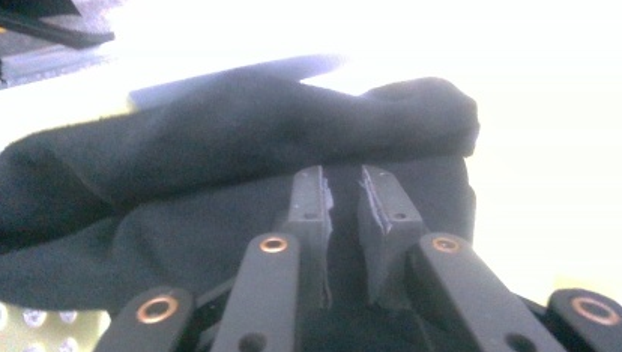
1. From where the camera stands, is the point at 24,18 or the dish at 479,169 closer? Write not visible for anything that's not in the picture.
not visible
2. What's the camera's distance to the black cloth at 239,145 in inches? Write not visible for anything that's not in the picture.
4.1 inches from the camera.
